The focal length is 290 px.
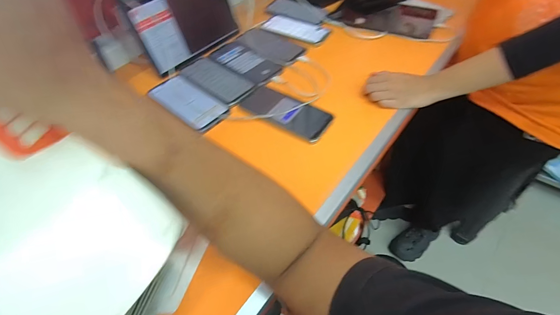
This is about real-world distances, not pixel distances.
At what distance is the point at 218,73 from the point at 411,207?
947mm

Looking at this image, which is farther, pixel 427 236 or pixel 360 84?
pixel 427 236

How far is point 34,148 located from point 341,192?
13.61 inches

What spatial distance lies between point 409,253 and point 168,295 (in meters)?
1.064

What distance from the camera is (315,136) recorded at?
49.0 centimetres

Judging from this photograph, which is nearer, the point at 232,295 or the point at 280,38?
the point at 232,295

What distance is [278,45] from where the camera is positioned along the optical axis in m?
0.662

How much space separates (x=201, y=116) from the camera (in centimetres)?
51.9

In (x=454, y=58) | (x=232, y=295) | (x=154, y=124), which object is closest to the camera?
(x=154, y=124)

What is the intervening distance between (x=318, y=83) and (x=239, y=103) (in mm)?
159

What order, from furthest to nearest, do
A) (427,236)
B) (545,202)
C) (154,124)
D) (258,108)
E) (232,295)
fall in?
1. (545,202)
2. (427,236)
3. (258,108)
4. (232,295)
5. (154,124)

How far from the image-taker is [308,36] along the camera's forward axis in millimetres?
690

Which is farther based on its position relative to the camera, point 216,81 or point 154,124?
point 216,81

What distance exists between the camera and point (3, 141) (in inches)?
6.19

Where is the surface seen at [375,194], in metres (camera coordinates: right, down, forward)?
(0.372, 0.145, 1.121)

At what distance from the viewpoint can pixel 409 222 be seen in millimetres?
1202

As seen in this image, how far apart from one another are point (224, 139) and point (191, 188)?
283mm

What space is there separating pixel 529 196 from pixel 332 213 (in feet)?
4.516

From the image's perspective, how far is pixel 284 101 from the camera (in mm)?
542

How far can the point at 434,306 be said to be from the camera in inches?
8.71

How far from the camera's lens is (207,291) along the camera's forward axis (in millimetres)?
339

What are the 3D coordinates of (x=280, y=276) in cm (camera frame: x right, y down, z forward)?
(0.1, 11.9, 28.9)

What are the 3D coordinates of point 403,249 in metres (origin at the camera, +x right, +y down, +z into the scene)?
(0.502, 0.372, 1.168)
